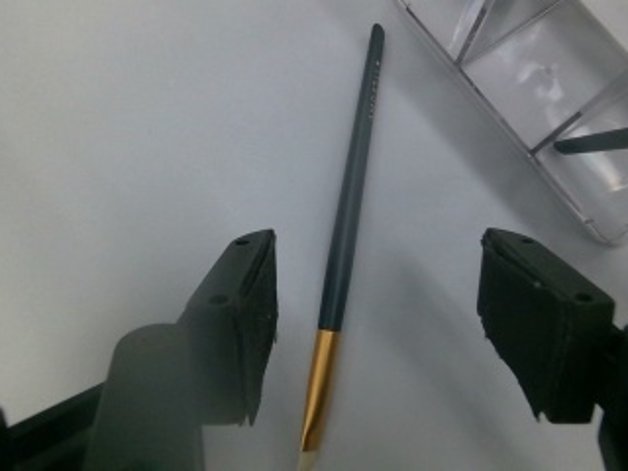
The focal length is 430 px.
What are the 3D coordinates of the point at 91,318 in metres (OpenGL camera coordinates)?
(-0.073, -0.027, -0.144)

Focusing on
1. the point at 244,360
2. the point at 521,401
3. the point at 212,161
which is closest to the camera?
the point at 244,360

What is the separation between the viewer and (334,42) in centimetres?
15.8

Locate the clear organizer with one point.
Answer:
(603, 126)

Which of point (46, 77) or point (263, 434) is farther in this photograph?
point (46, 77)

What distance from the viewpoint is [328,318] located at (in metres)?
0.13

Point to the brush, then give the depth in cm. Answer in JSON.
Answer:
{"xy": [348, 256], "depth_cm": 13.9}

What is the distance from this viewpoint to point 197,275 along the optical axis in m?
0.14

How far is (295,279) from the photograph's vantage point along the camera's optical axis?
0.14 metres

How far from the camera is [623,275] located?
137mm

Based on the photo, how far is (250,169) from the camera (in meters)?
0.15

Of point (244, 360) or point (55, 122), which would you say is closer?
point (244, 360)

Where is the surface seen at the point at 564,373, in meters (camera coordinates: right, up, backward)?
(0.042, -0.023, -0.069)

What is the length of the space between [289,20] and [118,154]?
79mm

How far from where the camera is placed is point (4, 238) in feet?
0.49

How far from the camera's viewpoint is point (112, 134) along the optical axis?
0.16 meters

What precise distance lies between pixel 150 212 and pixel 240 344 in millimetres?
95

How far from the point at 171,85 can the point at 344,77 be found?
6.3 cm

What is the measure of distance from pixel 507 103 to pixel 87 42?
155 mm
